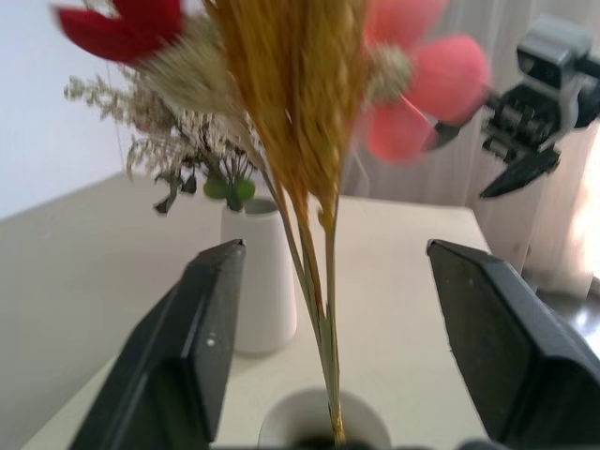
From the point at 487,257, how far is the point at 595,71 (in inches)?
13.18

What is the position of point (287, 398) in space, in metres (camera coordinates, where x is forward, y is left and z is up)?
(0.147, 0.005, -0.069)

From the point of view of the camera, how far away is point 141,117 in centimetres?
27.0

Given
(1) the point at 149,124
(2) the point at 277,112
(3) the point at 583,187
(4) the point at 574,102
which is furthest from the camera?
(3) the point at 583,187

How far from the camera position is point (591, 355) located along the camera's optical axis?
6.0cm

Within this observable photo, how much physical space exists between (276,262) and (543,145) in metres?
0.28

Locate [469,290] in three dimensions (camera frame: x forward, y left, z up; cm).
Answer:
(8.0, -3.7, -1.4)

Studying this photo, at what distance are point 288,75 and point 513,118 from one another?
343 millimetres

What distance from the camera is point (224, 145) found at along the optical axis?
28.7 centimetres

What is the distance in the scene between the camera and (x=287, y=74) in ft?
0.29

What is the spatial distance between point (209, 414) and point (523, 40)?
383 mm

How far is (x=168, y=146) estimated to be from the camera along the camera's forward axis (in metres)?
0.27

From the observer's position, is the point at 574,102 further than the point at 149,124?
Yes

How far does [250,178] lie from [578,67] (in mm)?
296

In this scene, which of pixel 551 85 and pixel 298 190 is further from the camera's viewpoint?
pixel 551 85

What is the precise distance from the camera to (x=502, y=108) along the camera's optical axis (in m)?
0.35

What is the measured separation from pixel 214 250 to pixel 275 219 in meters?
0.22

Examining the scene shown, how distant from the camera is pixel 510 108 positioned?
1.150ft

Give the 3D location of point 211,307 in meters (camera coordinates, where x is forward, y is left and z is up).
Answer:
(0.069, 0.017, -0.015)

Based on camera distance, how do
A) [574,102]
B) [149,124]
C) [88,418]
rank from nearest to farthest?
[88,418]
[149,124]
[574,102]

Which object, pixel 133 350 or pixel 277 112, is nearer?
pixel 133 350

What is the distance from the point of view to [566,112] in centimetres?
33.3

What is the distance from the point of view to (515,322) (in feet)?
0.21
